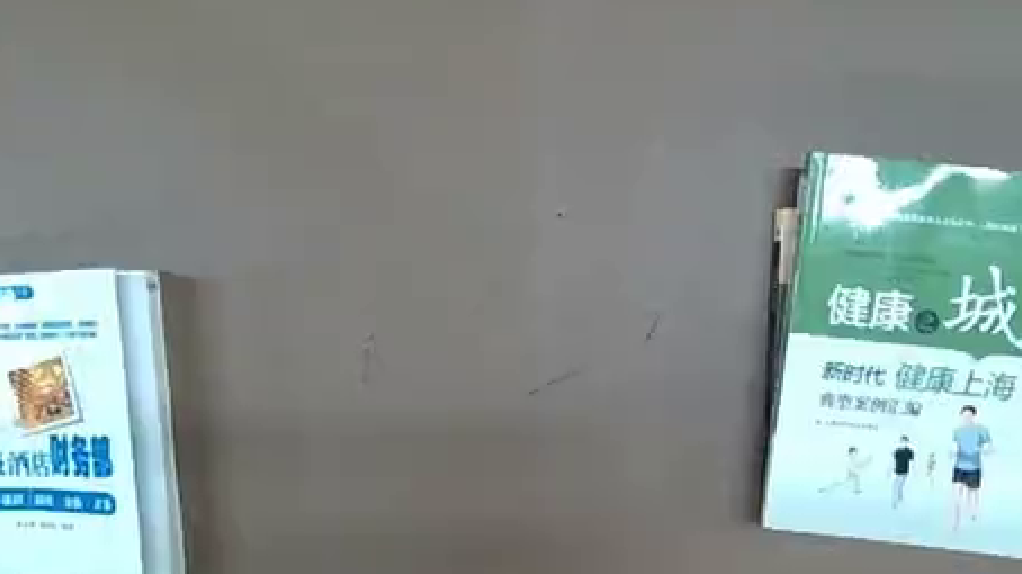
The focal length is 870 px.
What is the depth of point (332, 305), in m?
0.60
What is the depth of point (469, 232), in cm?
59.2
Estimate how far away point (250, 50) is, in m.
0.58
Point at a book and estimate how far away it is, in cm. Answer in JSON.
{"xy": [919, 327], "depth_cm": 54.4}
